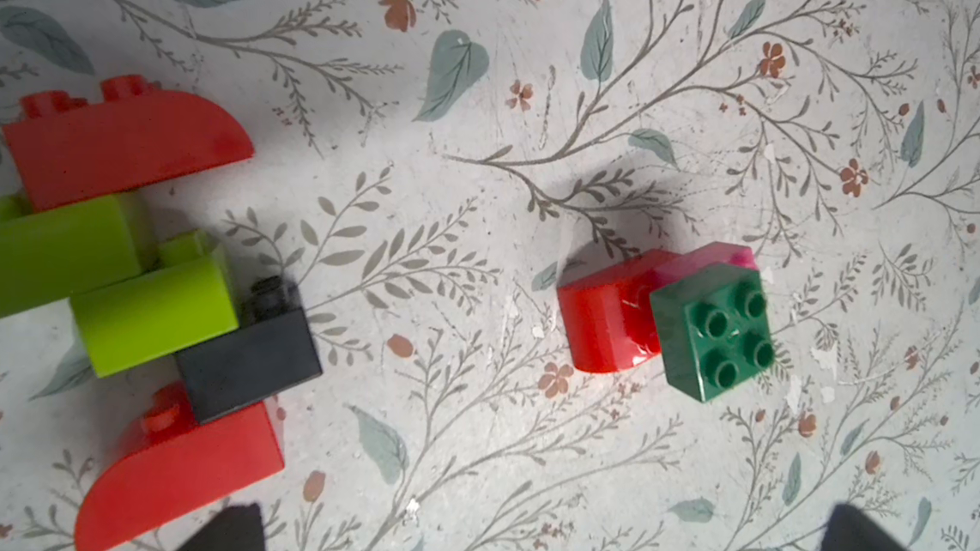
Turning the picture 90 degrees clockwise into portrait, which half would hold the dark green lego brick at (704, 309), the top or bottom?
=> Bottom.
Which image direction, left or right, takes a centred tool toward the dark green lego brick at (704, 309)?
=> Right.
